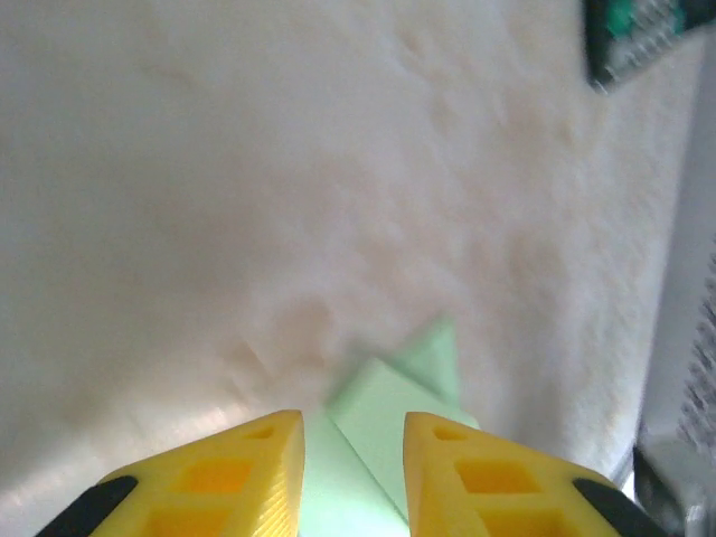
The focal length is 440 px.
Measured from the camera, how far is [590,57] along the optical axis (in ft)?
0.837

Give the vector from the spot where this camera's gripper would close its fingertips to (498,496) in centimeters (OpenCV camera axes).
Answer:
(1.9, -0.4, -3.4)

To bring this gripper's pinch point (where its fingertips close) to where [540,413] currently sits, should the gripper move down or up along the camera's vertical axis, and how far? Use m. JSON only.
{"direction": "down", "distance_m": 0.063}

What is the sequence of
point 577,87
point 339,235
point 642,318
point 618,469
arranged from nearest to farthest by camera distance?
1. point 339,235
2. point 577,87
3. point 642,318
4. point 618,469

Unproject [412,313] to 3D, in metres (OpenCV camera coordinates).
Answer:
(0.024, 0.016, 0.174)

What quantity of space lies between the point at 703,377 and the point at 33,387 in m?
0.747

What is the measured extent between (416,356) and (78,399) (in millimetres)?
123

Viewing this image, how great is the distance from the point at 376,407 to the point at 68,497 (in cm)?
9.5

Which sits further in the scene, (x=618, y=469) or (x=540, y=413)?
(x=618, y=469)

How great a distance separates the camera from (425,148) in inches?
6.43

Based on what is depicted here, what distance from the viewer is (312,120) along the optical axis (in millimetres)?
125

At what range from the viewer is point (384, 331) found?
0.536 ft

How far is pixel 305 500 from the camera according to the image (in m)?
0.148

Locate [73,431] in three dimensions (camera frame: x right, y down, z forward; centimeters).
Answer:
(-5.9, 3.4, 9.3)

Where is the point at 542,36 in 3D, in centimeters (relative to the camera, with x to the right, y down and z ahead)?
(9.5, -11.7, 21.6)

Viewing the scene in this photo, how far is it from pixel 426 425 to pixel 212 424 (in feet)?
0.207

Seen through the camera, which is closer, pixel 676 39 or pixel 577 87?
pixel 577 87

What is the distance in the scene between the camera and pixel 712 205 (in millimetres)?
564

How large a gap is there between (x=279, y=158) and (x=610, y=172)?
303 mm

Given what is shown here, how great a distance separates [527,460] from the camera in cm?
6.9

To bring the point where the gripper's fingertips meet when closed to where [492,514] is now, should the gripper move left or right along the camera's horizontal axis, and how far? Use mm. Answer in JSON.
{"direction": "right", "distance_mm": 18}

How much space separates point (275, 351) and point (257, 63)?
0.078 metres

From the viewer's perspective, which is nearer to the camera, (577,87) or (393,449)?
(393,449)

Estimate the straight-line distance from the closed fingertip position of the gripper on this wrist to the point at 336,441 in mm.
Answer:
65

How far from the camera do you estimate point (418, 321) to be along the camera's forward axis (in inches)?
7.02

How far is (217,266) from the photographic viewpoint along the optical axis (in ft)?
0.364

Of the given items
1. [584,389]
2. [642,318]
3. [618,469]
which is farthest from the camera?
[618,469]
